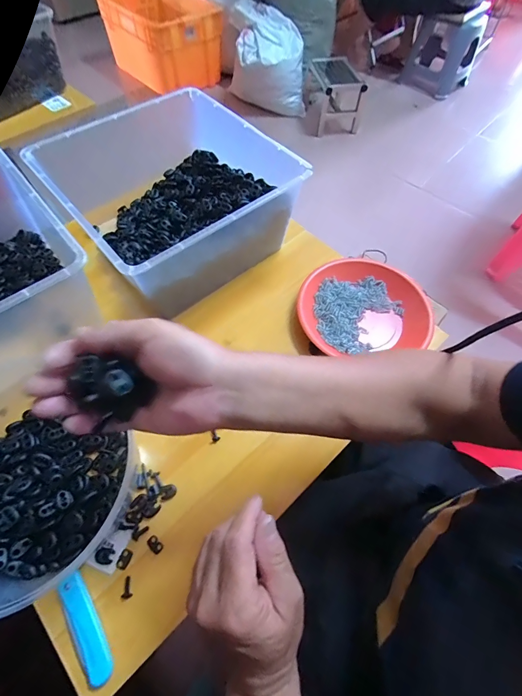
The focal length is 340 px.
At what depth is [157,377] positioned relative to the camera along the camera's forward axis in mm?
234

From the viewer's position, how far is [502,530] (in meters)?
0.265

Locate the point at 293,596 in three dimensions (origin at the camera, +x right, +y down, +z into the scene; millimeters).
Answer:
(24, 183, 247)

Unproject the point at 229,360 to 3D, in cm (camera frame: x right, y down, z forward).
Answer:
(-2.3, 0.9, 24.0)

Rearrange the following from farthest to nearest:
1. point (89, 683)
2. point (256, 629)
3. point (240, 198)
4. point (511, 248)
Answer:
1. point (511, 248)
2. point (240, 198)
3. point (89, 683)
4. point (256, 629)

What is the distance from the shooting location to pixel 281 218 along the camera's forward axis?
51.8 cm

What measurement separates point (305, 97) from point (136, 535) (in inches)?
78.36

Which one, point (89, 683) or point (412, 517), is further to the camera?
point (412, 517)

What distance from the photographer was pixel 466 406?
0.934 feet

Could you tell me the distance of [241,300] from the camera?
0.578 metres

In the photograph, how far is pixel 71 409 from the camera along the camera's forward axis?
255 millimetres

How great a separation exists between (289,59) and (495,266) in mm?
1289

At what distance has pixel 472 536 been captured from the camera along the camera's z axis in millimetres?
291

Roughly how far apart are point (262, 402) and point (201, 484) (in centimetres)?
21.4

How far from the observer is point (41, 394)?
24.0 centimetres

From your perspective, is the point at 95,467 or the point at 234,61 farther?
the point at 234,61

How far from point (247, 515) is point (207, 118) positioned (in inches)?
24.24

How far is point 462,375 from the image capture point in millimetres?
292

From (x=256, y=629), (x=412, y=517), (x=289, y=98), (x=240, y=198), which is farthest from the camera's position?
(x=289, y=98)

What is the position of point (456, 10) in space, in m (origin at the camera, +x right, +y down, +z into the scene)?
(0.975, -1.684, 1.679)

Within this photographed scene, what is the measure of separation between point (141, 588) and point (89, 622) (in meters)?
0.052

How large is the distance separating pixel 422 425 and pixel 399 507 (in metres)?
0.210
